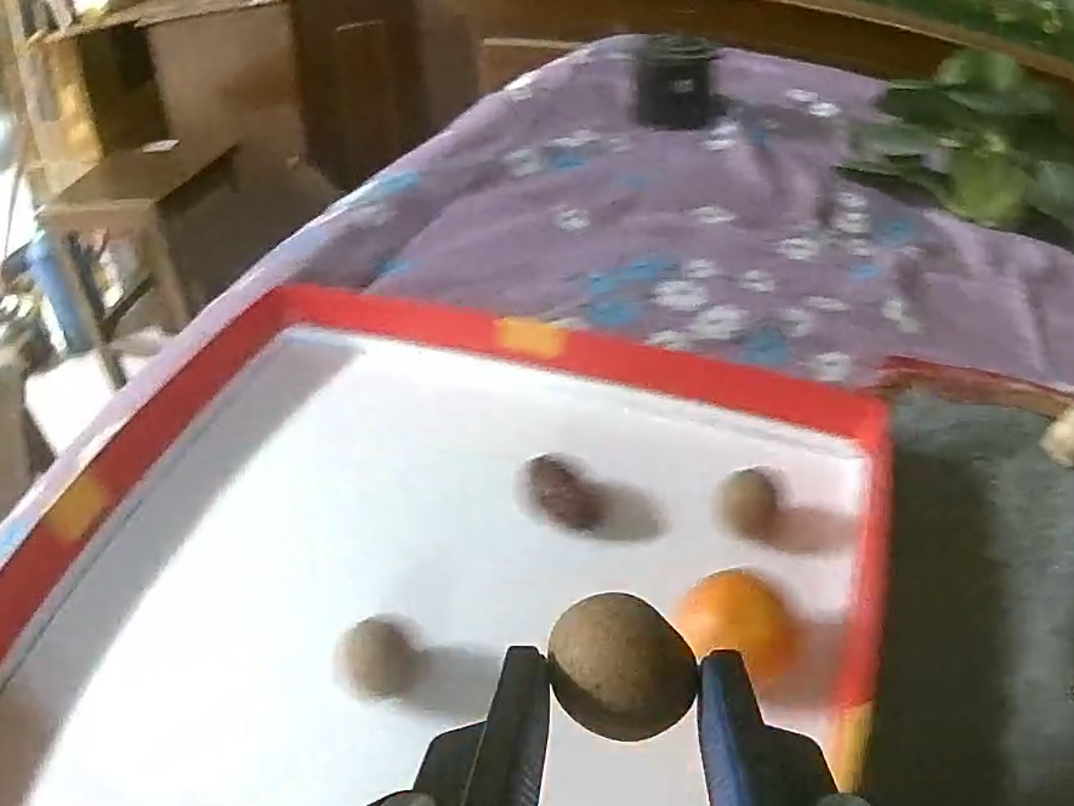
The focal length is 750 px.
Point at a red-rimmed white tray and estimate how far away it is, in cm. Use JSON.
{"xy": [289, 481], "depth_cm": 25.2}
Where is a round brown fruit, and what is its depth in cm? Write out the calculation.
Pixel: (621, 668)
Edges: (564, 613), (674, 724)
Apparent size = √((674 − 564)² + (724 − 613)²) = 156 px
Physical size ≈ 2.5 cm
Depth = focal length × physical size ÷ apparent size = 750 × 2.5 ÷ 156 = 12.0 cm
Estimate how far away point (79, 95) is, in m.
1.344
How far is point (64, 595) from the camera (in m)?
0.210
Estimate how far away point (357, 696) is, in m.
0.197
